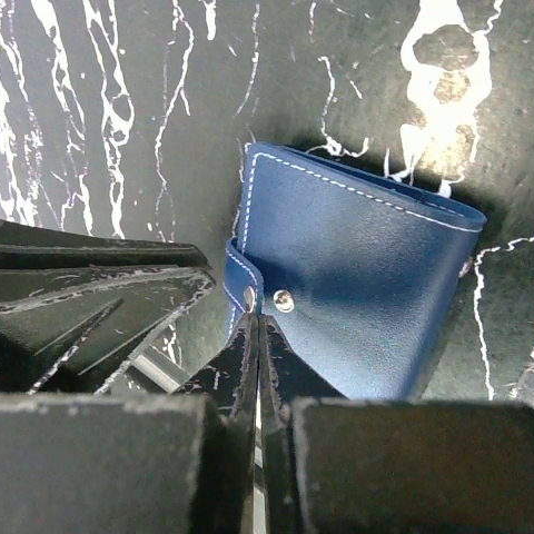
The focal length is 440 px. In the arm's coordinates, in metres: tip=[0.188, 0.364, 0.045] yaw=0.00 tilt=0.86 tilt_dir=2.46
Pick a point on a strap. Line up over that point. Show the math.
Strap: pixel (238, 278)
Where the gripper would land: (285, 314)
Gap right in the image ≈ -0.022 m
Gap up in the image ≈ 0.009 m
Image right, in the arm's axes = (cos(yaw), sin(yaw)) = (cos(0.00), sin(0.00)) = (1.000, 0.000)
Image up, in the arm's axes = (-sin(yaw), cos(yaw)) = (0.000, 1.000)
Move = gap right × image right + gap up × image up = -0.022 × (1.000, 0.000) + 0.009 × (0.000, 1.000) = (-0.022, 0.009) m
Goal = tip + move = (0.188, 0.364) + (-0.022, 0.009) = (0.166, 0.373) m
Distance to move = √((-0.022)² + 0.009²) = 0.024 m
Lined up already (within 0.02 m)? 0.024 ≥ 0.02, so no
